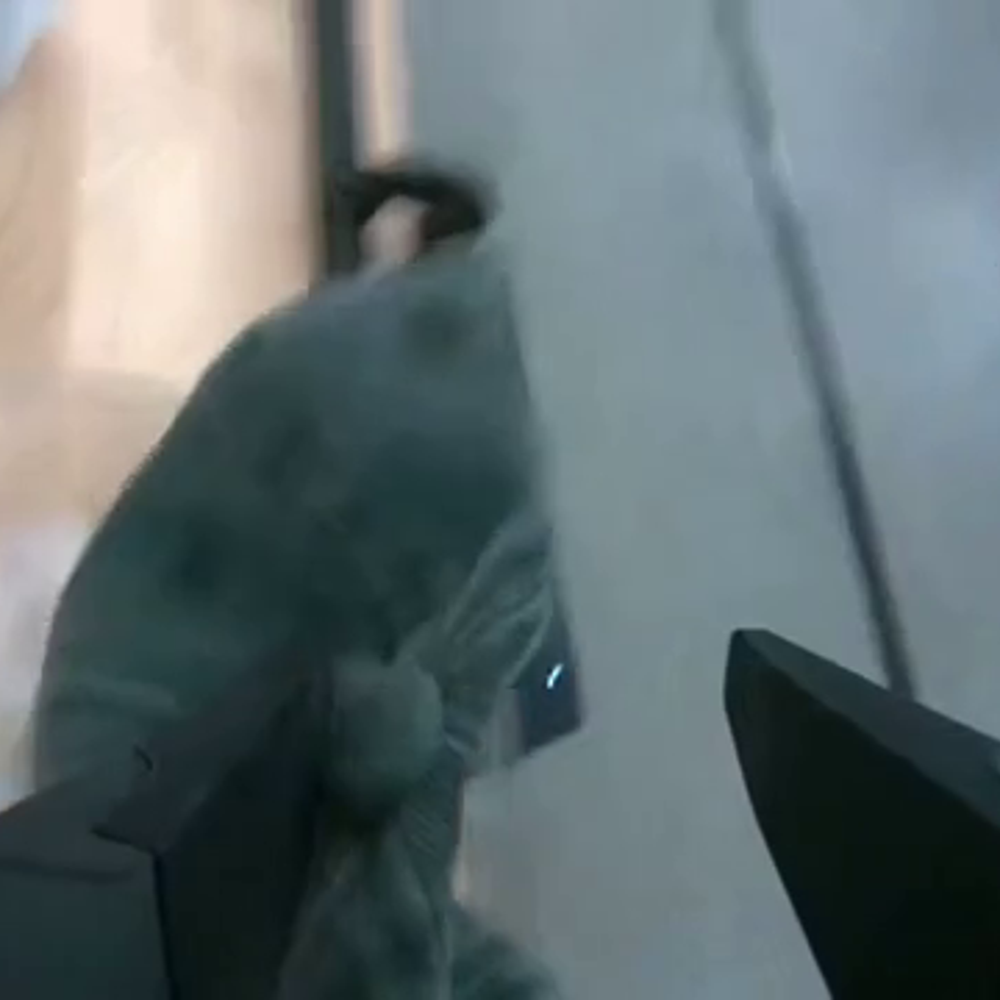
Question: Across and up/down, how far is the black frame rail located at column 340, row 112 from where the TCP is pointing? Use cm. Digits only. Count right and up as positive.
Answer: [-5.8, 7.8]

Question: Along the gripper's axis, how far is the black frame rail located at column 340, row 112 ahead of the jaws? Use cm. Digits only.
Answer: 33.7

